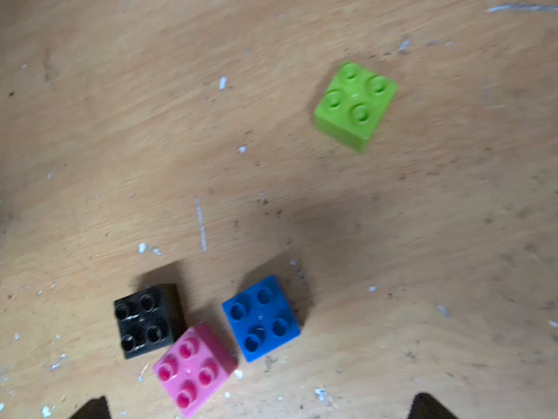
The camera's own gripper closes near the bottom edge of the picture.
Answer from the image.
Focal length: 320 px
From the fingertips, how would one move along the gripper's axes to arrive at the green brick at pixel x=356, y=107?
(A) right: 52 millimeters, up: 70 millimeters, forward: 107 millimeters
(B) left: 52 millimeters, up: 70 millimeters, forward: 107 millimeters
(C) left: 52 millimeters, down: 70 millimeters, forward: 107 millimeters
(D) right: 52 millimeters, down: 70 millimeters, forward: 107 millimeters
A

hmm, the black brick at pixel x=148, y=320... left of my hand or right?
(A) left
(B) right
A

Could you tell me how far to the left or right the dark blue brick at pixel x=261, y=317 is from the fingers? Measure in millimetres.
right: 5 millimeters

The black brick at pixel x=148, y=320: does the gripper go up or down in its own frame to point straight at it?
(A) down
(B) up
A

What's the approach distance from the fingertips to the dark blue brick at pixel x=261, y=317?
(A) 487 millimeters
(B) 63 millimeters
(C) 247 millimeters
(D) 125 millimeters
B

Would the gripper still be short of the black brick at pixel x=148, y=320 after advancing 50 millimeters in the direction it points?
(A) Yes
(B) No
A

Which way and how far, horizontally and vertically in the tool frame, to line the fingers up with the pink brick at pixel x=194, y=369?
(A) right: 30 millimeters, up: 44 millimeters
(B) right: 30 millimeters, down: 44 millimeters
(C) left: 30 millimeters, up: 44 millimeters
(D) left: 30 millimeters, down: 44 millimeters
D

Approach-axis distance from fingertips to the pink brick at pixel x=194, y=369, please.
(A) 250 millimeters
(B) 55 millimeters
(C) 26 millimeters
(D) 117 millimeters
B

